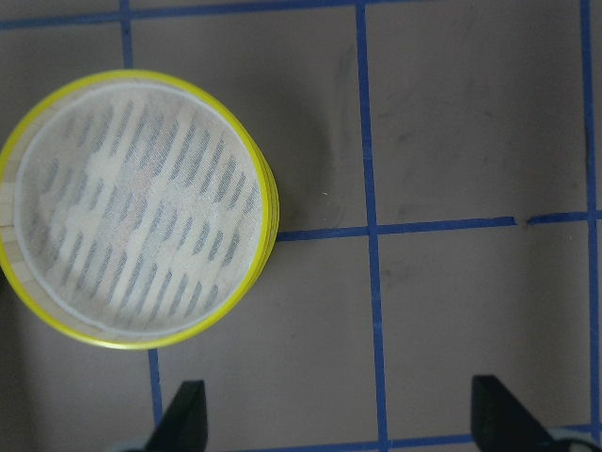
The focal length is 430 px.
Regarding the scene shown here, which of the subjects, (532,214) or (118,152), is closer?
(118,152)

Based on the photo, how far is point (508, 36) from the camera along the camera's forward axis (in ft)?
1.479

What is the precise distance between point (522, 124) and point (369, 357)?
0.296m

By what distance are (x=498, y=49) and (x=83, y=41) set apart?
43.0cm

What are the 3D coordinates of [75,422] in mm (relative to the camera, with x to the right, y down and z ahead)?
(-252, 217, 472)

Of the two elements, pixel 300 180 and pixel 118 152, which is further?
pixel 300 180

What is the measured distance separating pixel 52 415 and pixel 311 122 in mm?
424

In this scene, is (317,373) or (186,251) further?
(317,373)

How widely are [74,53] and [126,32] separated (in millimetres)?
58

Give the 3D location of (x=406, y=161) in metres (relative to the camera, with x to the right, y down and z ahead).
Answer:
(0.106, -0.065, 0.458)

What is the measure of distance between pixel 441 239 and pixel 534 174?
0.394 ft

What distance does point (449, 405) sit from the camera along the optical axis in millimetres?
476

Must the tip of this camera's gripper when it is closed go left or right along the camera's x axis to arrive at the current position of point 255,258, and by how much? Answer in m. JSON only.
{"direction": "left", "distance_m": 0.050}

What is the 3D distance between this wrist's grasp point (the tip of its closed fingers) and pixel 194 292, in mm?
241

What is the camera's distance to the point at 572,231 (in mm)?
465

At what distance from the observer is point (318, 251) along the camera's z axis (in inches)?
18.24

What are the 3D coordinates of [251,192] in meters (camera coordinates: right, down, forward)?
(-0.047, -0.026, 0.370)

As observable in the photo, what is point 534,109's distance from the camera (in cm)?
45.6

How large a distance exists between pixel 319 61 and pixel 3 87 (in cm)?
32.9

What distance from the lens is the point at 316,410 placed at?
0.475 metres

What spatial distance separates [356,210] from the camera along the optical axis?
0.461m

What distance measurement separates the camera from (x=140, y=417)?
0.473 m

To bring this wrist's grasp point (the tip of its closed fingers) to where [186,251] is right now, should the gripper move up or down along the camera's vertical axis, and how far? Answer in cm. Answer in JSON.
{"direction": "up", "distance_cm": 3.5}

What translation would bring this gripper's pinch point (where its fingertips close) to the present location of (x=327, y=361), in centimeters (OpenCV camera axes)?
(1.2, 8.9, 31.2)

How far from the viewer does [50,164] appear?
14.37 inches
